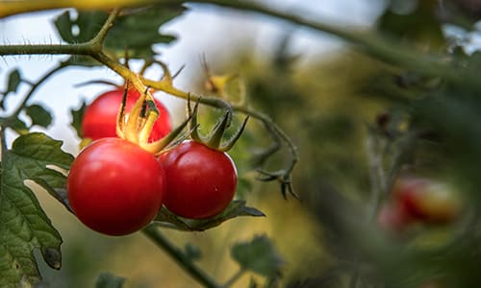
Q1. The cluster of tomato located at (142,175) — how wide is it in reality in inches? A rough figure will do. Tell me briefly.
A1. About 2 inches, judging by the image.

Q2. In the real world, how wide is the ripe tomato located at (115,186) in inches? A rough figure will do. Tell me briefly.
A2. The ripe tomato located at (115,186): about 1 inch.

